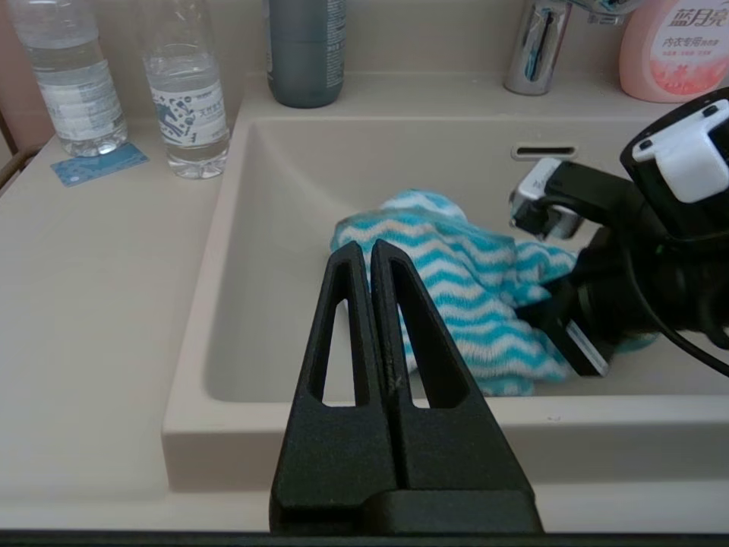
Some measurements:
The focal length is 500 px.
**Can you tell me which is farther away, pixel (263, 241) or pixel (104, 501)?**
pixel (263, 241)

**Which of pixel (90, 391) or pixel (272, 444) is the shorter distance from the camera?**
pixel (272, 444)

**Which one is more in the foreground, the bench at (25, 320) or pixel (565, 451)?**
pixel (565, 451)

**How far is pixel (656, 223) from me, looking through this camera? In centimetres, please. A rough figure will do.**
26

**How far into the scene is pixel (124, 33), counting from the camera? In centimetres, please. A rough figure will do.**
49

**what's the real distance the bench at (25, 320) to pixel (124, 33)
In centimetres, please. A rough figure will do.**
33

